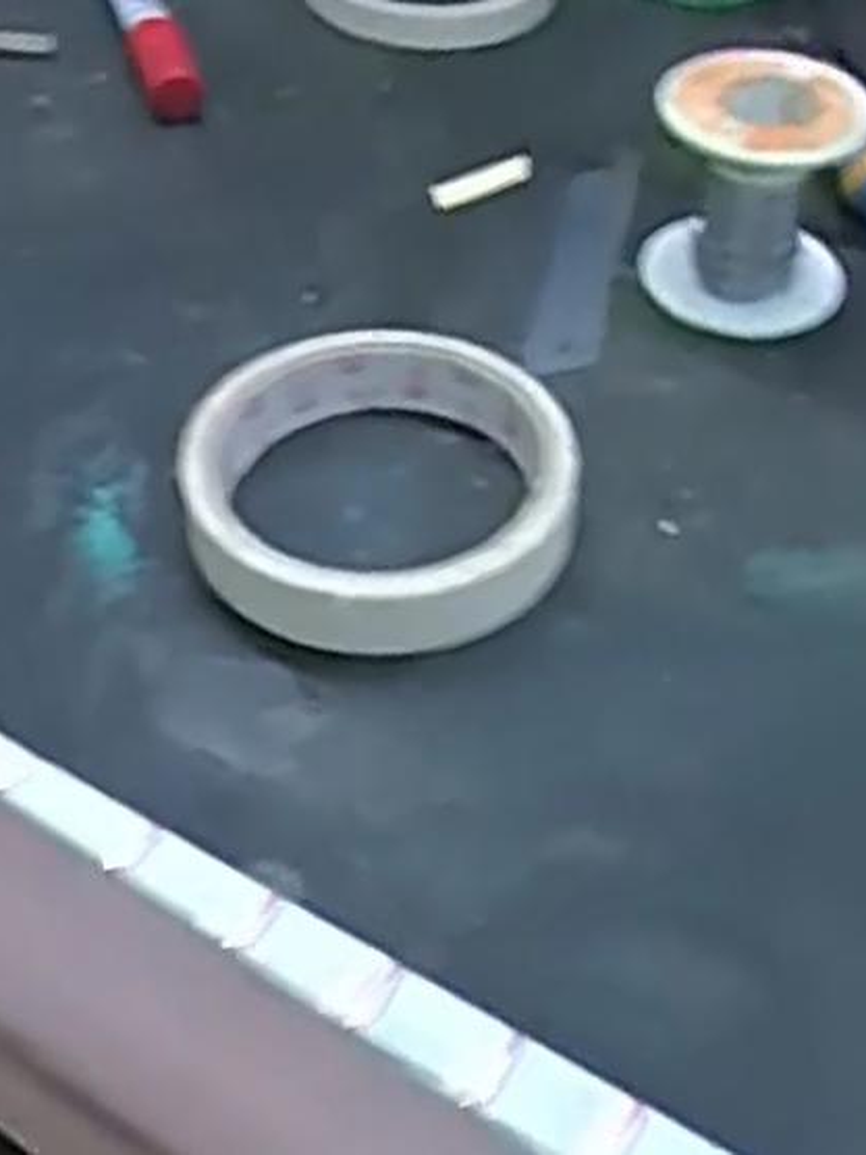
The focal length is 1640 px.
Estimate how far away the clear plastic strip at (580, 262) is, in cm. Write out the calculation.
Endpoints: (618, 151), (567, 371)
Physical span ≈ 6.4 cm
Span in the image = √((618 − 567)² + (371 − 151)²) = 226 px
Distance = focal length × physical span / span in the image = 1640 × 6.4 / 226 = 46.4 cm
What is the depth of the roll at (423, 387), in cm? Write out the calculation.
Endpoints: (178, 491), (581, 491)
Physical span ≈ 9.4 cm
Span in the image = 581 − 178 = 403 px
Distance = focal length × physical span / span in the image = 1640 × 9.4 / 403 = 38.3 cm
